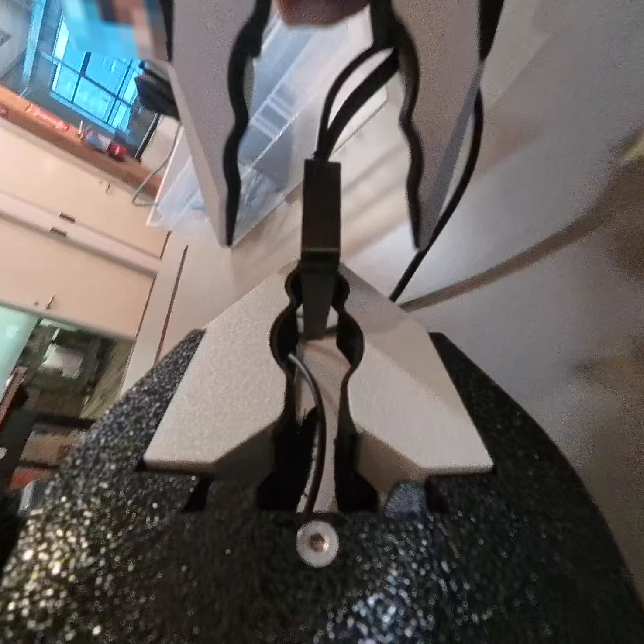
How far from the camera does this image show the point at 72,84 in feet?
14.15

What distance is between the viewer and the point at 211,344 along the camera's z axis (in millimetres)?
90

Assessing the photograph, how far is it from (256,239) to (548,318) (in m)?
0.32

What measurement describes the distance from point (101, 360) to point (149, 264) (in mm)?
1492

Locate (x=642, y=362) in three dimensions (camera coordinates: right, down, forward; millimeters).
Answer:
(102, 12, 116)

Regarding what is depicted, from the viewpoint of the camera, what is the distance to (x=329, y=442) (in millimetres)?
207

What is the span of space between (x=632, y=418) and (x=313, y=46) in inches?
11.16

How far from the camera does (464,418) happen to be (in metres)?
0.07

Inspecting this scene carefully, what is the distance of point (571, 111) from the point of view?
0.16 metres

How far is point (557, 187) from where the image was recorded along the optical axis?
15.4cm

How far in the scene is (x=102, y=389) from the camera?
437.0cm

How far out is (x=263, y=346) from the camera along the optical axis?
90mm

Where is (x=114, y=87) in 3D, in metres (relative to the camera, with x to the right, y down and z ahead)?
(-2.810, -3.165, 4.451)

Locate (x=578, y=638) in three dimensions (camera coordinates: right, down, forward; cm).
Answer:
(3.0, 3.7, 4.5)

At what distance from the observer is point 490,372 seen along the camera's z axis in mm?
151

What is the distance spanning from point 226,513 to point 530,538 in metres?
0.05

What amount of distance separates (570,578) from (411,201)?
0.365 feet
